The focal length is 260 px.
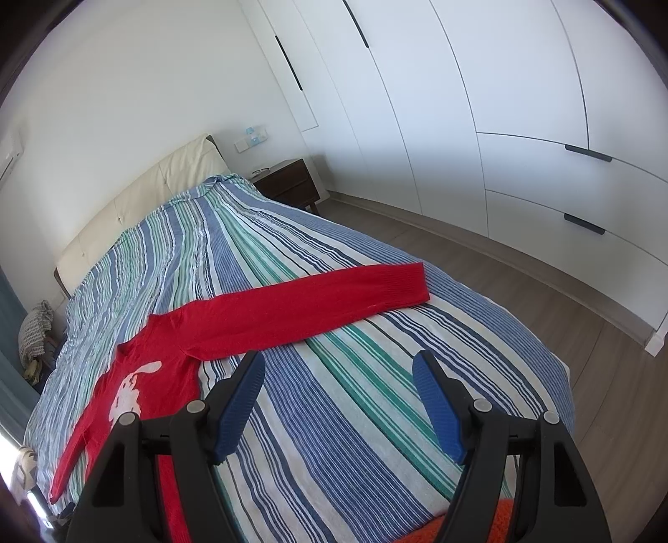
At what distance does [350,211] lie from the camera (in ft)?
5.77

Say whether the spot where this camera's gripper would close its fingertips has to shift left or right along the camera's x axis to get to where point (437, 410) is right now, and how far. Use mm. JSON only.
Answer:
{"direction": "right", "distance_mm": 36}

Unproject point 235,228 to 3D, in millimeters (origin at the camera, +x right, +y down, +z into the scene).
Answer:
(-301, -168, 707)

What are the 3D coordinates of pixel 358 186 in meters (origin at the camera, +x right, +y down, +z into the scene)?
(0.147, -0.653, 1.606)

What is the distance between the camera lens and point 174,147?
4.606ft

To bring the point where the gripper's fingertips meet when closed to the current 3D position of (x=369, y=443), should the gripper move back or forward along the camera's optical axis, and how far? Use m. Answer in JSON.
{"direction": "forward", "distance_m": 0.041}

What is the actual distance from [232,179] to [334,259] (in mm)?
1454

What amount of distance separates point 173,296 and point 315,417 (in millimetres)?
523

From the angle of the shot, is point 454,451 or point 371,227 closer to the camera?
point 454,451

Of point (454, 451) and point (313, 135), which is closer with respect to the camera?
point (454, 451)

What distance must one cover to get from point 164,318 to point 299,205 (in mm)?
1428

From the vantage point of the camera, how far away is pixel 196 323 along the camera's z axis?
385mm

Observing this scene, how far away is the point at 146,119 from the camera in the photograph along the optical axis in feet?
3.89

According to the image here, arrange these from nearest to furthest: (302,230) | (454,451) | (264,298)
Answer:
(454,451)
(264,298)
(302,230)

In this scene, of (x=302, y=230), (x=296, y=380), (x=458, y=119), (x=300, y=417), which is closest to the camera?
(x=300, y=417)

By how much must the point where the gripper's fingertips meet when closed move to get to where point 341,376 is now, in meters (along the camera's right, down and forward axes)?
(0.003, 0.048, 0.098)

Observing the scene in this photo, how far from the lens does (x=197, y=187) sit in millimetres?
1414

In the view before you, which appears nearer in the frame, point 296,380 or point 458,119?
point 296,380

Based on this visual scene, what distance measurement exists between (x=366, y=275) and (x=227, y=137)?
189.2 centimetres

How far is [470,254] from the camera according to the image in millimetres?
992

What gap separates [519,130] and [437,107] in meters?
0.33

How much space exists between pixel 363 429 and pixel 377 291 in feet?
0.49

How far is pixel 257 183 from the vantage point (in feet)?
4.99

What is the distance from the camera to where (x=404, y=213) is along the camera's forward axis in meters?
1.34

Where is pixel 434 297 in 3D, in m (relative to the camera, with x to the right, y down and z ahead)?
(0.104, 0.013, 0.258)

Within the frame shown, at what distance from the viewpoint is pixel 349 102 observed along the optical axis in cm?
107.3

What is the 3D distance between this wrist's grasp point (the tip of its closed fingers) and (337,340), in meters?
0.13
